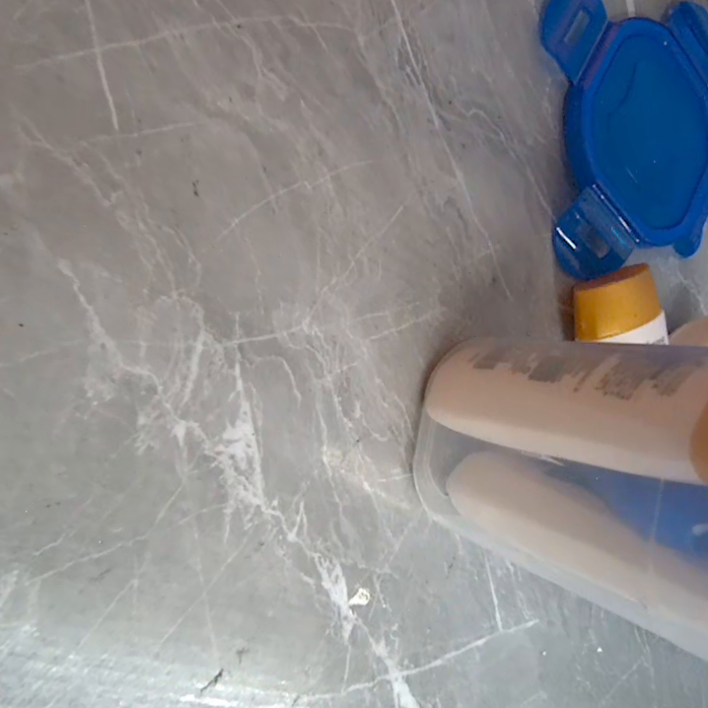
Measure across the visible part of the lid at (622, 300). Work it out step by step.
True size ≈ 3.5 cm
Edge pixels: (573, 318), (656, 289)
Size in pixels = sqrt((656 - 573)^2 + (318 - 289)^2) = 88 px
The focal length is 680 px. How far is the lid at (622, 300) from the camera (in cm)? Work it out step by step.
Depth = focal length * true size / size in pixels = 680 * 3.5 / 88 = 27.0 cm
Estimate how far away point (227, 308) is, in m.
0.20
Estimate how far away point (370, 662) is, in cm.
23.9
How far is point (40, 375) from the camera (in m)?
0.17
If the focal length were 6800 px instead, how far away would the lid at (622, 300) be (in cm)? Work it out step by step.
Depth = focal length * true size / size in pixels = 6800 * 3.5 / 88 = 270.5 cm
